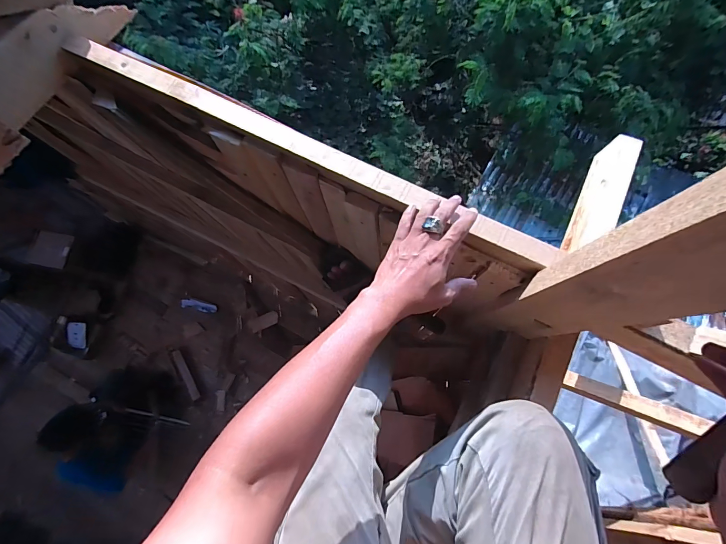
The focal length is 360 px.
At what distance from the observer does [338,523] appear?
43.9 cm

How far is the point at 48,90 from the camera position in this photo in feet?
1.919

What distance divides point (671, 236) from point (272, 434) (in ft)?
1.005

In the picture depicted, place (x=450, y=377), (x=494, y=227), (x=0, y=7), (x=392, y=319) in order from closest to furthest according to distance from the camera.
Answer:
(x=392, y=319) → (x=494, y=227) → (x=0, y=7) → (x=450, y=377)

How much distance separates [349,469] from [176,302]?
99.76 inches

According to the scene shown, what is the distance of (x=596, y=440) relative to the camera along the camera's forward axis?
228.2cm

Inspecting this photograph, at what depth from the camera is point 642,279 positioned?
0.288m

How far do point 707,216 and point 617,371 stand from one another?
273.5 centimetres

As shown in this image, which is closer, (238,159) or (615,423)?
(238,159)

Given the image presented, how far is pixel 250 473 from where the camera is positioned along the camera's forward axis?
0.263m

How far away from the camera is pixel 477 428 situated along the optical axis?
0.452m

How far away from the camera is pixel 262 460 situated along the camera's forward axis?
270 mm

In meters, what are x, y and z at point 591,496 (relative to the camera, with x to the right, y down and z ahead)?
(0.249, 0.245, 0.395)

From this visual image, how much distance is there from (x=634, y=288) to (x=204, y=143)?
63.5 cm

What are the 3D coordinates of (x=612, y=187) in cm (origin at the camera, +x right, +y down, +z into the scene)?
(42.9, -14.6, 62.3)

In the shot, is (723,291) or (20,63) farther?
(20,63)

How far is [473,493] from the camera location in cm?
42.3

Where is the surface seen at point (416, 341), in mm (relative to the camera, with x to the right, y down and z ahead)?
(225, 296, 1538)

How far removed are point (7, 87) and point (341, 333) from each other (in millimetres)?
629

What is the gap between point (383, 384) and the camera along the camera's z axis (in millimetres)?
639

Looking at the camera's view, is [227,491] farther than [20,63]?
No

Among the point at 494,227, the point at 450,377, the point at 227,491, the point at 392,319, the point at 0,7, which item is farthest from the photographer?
the point at 450,377

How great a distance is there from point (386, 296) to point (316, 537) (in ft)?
1.000
